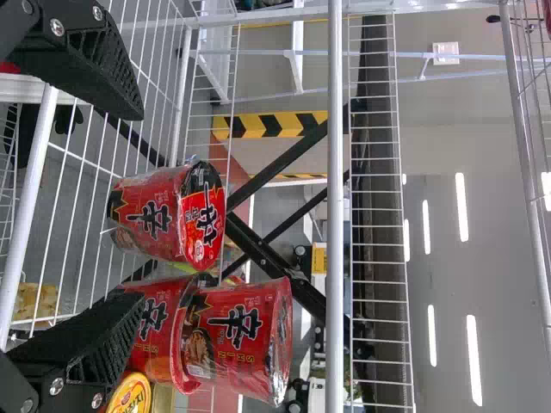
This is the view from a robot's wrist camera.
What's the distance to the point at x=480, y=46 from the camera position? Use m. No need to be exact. 1.6
